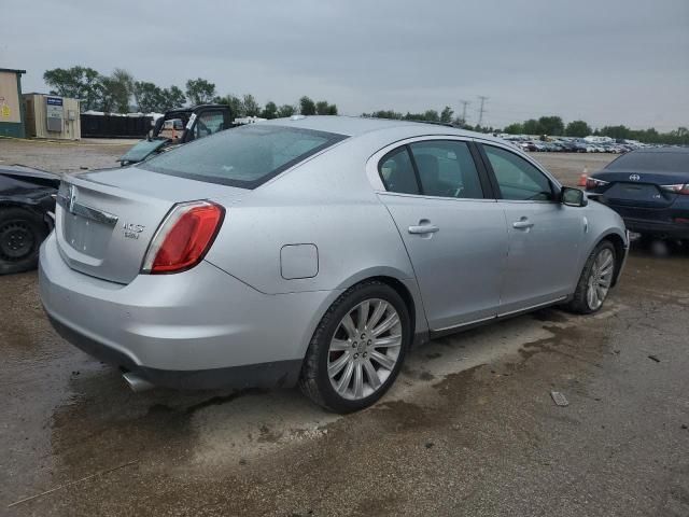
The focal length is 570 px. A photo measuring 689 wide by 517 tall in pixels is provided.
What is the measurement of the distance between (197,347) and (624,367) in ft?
10.1

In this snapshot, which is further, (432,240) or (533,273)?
(533,273)

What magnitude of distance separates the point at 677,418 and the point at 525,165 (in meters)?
2.01

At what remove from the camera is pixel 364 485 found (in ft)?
8.43

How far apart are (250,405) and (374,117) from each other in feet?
7.14

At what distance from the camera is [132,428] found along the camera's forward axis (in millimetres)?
2928

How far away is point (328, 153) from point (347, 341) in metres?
1.01

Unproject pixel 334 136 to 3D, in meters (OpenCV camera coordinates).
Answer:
(-0.06, -0.70, 3.27)

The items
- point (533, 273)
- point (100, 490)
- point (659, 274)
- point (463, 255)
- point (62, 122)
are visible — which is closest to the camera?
point (100, 490)

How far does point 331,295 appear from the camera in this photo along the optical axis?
9.16ft

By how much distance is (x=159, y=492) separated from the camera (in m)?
2.44

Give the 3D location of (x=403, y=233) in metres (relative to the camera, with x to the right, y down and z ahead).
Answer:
(0.32, -0.14, 3.15)

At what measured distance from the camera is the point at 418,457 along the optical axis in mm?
2797

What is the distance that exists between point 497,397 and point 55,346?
2.97 m

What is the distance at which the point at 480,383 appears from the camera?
3.66 m

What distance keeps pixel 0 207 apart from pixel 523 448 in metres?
5.11

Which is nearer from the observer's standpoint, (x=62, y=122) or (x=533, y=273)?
(x=533, y=273)

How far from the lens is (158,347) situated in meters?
2.43

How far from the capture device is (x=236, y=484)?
252cm

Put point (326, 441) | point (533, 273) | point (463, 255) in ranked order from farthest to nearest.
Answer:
point (533, 273), point (463, 255), point (326, 441)

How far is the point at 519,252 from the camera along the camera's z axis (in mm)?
3969

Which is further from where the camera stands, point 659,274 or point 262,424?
point 659,274

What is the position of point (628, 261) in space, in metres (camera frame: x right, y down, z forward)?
(3.84, 0.04, 7.77)
